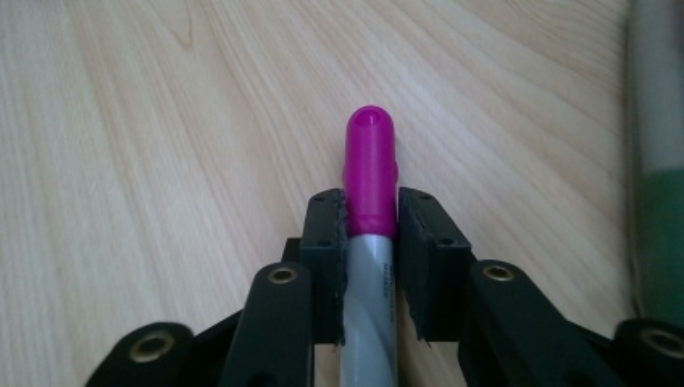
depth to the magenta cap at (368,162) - 95 mm
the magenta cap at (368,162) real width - 15 mm
